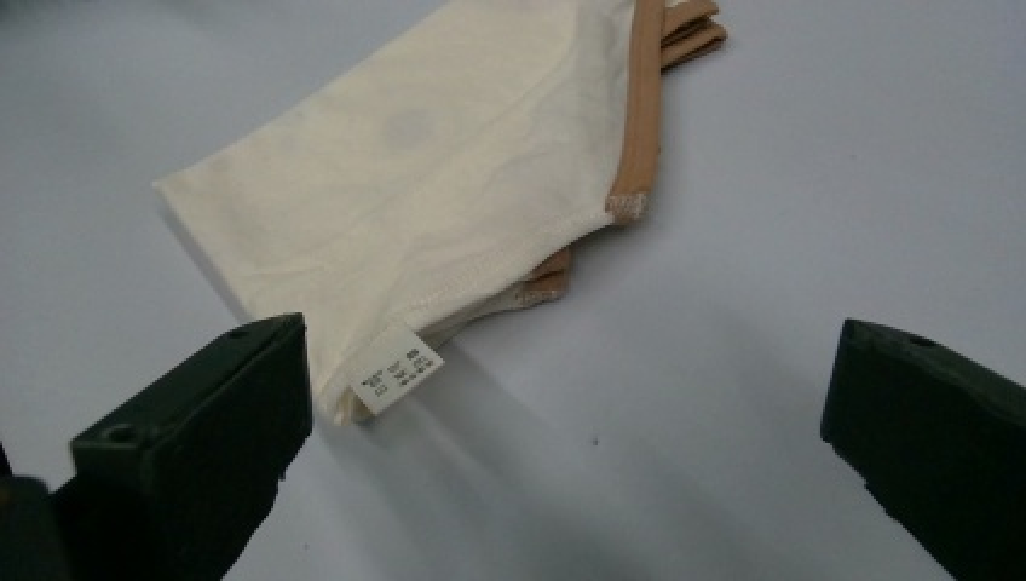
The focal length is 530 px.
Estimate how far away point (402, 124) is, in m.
0.206
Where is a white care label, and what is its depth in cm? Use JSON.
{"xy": [400, 361], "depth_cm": 12.4}
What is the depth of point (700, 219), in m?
0.172
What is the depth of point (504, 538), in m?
0.128
